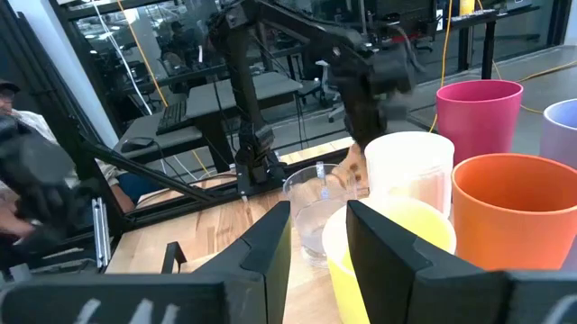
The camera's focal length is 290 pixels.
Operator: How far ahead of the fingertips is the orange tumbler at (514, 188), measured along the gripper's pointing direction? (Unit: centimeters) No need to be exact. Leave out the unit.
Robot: 12
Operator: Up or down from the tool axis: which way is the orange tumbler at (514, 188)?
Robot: down
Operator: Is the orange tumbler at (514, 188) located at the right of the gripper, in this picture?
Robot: yes
